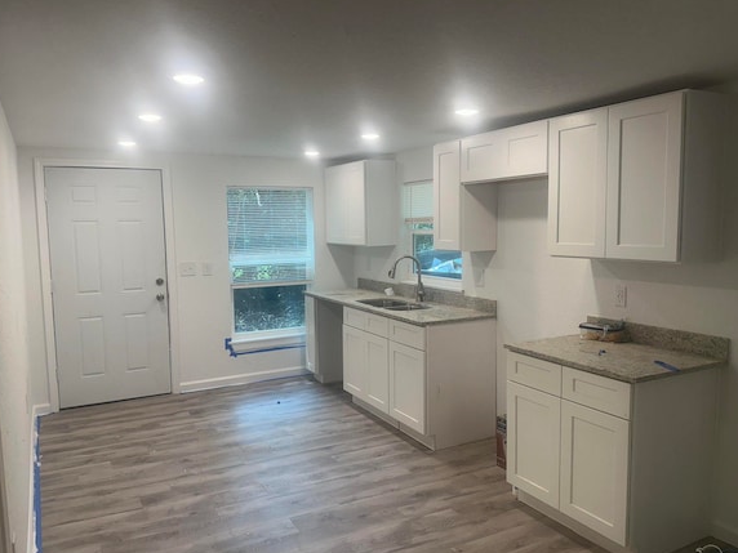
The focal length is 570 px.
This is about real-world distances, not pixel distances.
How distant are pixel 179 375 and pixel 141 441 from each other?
119 cm

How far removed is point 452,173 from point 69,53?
258 cm

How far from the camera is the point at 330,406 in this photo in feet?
16.0

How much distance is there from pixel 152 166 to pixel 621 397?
4208mm

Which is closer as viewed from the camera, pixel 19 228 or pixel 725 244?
pixel 725 244

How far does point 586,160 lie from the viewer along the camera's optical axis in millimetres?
3068

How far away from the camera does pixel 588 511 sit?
9.04ft

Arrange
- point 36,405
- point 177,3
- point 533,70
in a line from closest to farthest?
point 177,3 → point 533,70 → point 36,405

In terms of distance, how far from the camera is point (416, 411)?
13.0 ft

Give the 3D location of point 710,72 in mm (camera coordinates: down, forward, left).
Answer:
(-891, 2551, -1491)

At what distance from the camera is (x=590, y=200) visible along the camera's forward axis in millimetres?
3062

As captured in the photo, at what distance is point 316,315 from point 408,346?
1658 millimetres

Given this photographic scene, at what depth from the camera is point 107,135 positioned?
4115mm

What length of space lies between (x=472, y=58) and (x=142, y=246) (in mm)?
3757

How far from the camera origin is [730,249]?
2.75 metres

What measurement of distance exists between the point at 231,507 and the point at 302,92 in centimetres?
227

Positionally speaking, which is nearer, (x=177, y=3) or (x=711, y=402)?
(x=177, y=3)

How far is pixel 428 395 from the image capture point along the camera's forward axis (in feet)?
12.7

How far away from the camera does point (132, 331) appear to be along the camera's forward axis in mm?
5077

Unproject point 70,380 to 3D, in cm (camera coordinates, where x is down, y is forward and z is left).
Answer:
(90, 485, 258)

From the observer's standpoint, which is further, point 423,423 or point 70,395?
point 70,395

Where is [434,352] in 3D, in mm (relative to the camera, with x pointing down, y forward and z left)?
(516, 3885, -440)

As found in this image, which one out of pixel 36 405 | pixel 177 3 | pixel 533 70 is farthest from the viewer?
pixel 36 405
